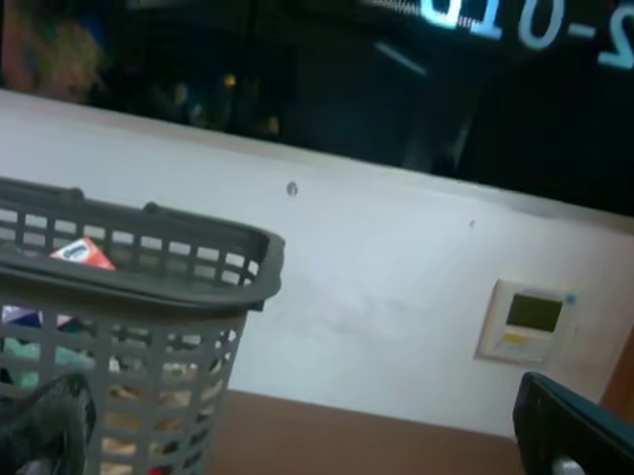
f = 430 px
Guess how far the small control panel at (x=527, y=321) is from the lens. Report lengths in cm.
66.9 centimeters.
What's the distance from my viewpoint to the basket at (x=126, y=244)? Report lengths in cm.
53.3 centimeters.
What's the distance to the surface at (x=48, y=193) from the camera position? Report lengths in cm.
52.2 centimeters.
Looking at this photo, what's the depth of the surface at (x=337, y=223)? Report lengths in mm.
635 millimeters.
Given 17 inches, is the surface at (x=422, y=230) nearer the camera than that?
No.
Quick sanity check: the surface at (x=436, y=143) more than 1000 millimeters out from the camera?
No.
